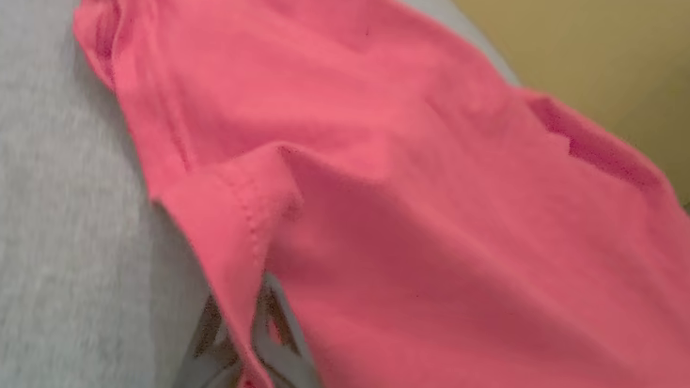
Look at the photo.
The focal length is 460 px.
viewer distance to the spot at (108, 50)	14.8 cm.
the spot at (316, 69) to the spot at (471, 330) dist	11.1 cm.
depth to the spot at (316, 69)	18.8 cm.
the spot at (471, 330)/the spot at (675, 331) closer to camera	The spot at (471, 330).
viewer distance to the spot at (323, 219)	13.1 cm.
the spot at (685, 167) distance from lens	84.6 cm.
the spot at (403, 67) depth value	24.4 cm.
